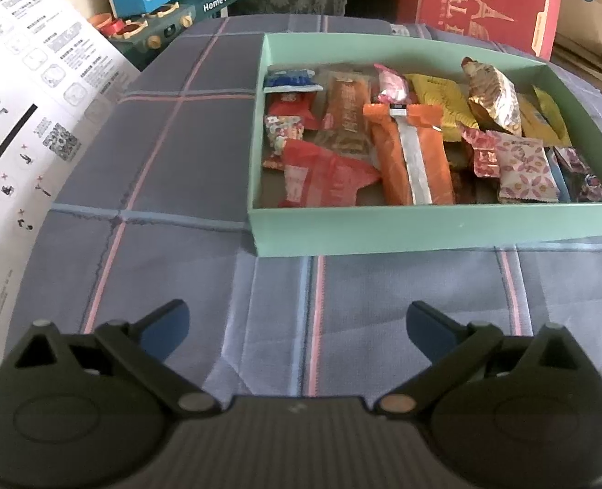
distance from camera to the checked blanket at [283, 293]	234 millimeters
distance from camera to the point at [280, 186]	275 millimeters
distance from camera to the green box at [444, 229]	223 millimeters
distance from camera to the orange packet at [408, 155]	246 millimeters
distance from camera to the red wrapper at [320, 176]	249 millimeters
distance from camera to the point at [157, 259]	244 millimeters
